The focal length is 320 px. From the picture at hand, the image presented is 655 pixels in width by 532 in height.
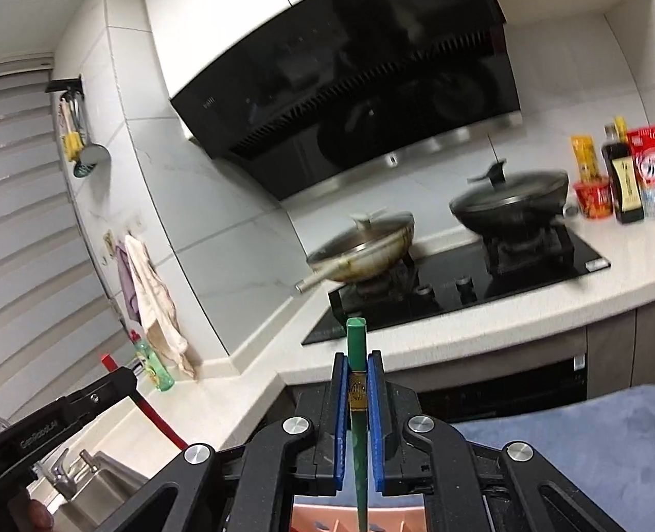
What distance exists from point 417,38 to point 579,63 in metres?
0.65

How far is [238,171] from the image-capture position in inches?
40.86

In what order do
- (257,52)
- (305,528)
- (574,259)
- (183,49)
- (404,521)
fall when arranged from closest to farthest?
(404,521) → (305,528) → (574,259) → (257,52) → (183,49)

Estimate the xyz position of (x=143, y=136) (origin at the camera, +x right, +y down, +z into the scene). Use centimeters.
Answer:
(-50.5, -35.4, 71.3)

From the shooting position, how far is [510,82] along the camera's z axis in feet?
2.24

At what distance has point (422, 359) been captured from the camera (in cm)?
56.8

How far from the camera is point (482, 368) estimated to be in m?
0.54

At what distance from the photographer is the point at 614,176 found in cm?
54.5

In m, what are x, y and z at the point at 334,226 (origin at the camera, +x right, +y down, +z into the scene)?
(0.024, -0.147, 1.193)

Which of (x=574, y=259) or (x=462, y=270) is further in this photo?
(x=462, y=270)

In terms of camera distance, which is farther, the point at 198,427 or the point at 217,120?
the point at 217,120

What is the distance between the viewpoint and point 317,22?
1.937ft

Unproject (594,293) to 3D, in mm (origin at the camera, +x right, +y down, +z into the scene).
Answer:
(478, 42, 427)

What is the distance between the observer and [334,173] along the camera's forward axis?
1039 millimetres

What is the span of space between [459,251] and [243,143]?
2.459 ft

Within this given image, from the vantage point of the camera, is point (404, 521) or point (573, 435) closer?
point (404, 521)

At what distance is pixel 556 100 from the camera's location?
2.408 ft

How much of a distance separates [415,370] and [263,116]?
0.73 metres

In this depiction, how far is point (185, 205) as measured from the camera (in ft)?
2.64

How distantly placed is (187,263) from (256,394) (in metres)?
0.37

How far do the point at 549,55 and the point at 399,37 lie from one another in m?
0.59

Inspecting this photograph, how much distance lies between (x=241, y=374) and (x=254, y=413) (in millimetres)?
189

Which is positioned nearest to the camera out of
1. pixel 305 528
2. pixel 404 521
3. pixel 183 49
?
pixel 404 521
